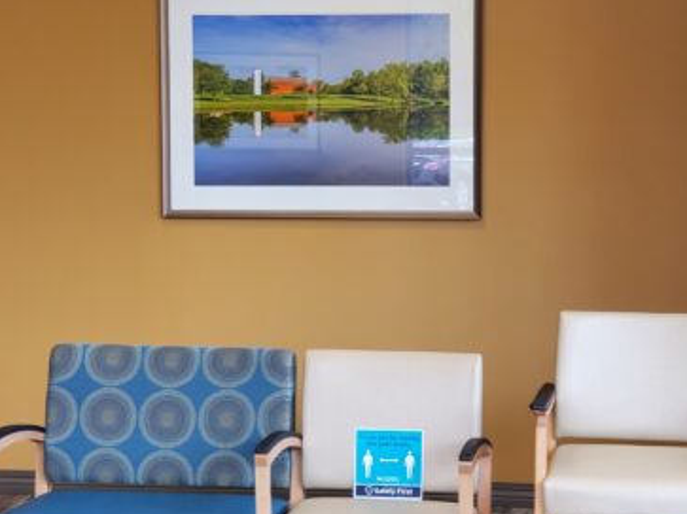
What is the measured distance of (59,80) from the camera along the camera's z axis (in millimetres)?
5783

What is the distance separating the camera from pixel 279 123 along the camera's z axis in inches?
221

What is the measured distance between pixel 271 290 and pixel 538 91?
4.57ft

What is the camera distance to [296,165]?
560 cm

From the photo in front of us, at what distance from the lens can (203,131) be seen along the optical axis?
566cm

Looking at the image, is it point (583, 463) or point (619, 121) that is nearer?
point (583, 463)

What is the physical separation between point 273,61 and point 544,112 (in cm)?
115

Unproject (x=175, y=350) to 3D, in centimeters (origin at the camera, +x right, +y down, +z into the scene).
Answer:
(-53, 30, 428)

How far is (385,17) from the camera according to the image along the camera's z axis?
5.50 meters

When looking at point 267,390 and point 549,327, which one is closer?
point 267,390

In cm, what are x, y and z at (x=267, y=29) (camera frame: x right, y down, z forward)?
(-31, -95, 559)

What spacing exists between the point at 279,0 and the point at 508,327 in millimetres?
1659

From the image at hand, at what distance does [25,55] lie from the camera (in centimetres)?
581

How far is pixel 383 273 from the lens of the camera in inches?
220

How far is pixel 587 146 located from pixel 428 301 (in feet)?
3.01

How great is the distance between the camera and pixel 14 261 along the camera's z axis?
587 cm

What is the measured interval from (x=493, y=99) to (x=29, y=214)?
2.06 meters

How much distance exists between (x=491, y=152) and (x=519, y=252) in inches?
16.9

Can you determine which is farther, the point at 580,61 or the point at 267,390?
the point at 580,61

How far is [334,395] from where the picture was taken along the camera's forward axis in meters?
4.13

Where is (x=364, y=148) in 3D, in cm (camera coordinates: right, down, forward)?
(9, -45, 555)
